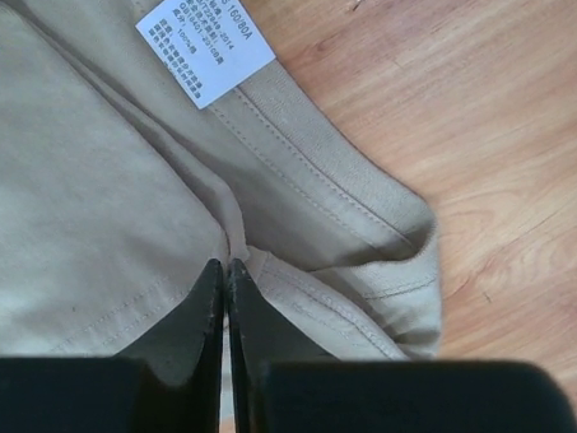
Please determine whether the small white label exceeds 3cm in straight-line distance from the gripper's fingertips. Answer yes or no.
Yes
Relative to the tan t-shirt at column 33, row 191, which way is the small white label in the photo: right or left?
Right
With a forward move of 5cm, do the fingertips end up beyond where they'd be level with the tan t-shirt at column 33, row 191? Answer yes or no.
Yes
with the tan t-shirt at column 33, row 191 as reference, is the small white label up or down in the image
Up
